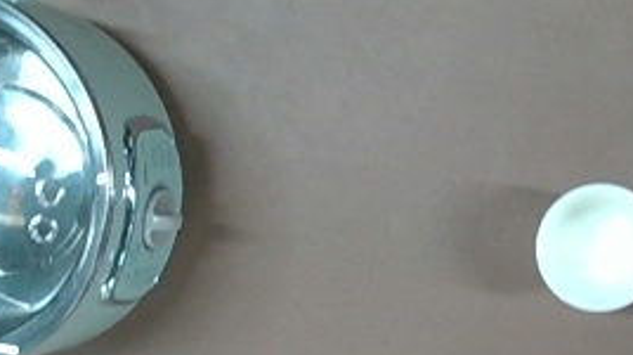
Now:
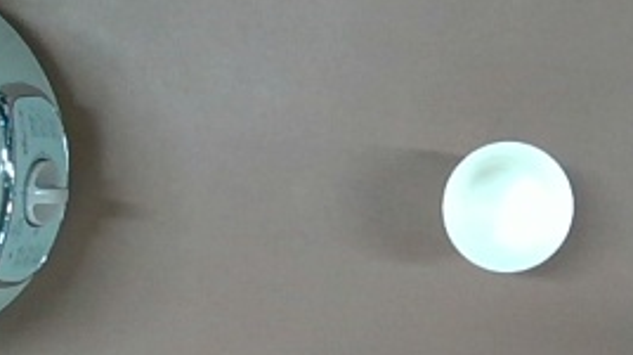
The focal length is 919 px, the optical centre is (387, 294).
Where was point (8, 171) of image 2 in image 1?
[130, 197]
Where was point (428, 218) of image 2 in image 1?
[522, 252]
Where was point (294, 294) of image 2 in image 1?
[387, 320]
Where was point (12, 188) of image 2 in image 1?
[133, 213]
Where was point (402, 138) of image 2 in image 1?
[498, 174]
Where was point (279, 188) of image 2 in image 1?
[378, 218]
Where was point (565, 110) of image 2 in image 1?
out of view
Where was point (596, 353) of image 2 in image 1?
out of view
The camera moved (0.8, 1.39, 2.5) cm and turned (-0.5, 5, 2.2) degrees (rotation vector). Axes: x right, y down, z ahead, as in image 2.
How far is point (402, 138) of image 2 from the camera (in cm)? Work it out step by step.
Same point in image 1: (498, 174)
Lens distortion: small
With the camera's turn undone = (498, 174) rotated by (0.5, -5, -2.2) degrees = (413, 164)
Shift in y = 164 − 138 = 26 px
Pixels from centre = 164 − 294 = -130 px
Depth = (focal length × move down − pixels from centre × move ahead) / shift = (919 × 1.39 − (-130) × 2.5) / 26 = (1277.41 − (-325)) / 26 = 1602.41 / 26 = 61.6 cm
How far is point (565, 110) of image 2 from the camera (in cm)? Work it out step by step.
Same point in image 1: out of view, so can't triangulate
Depth by eye ≈ 61.9 cm
